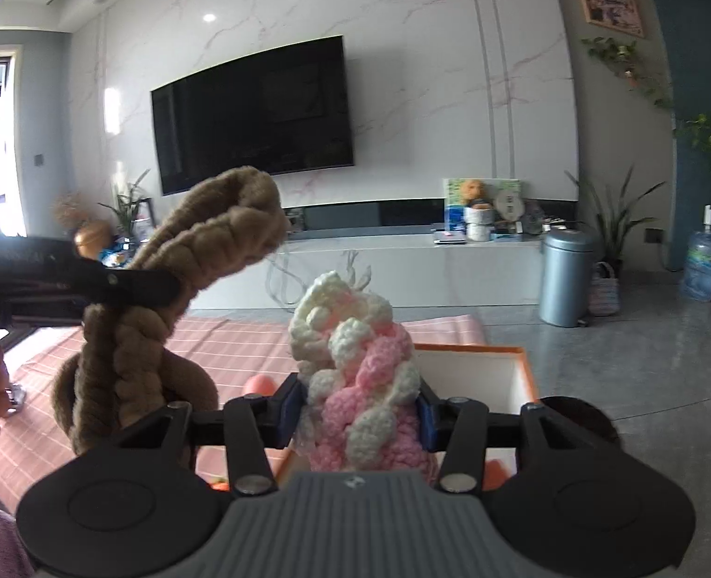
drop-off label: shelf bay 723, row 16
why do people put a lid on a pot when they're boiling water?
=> it keeps the heat in so the water boils faster.
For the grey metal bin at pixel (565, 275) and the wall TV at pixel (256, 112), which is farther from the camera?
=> The wall TV is more distant.
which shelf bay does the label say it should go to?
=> bay 723
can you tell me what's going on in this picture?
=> a gripper is holding a pink and cream knitted item in a living room, with a brown braided thing held up on the left and a big tv on the wall behind.
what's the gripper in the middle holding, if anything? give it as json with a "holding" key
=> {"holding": "pink and cream knitted item"}
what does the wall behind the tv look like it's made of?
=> marble or marble-look panels
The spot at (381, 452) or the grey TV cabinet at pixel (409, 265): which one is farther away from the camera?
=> The grey TV cabinet at pixel (409, 265) is the more distant one.
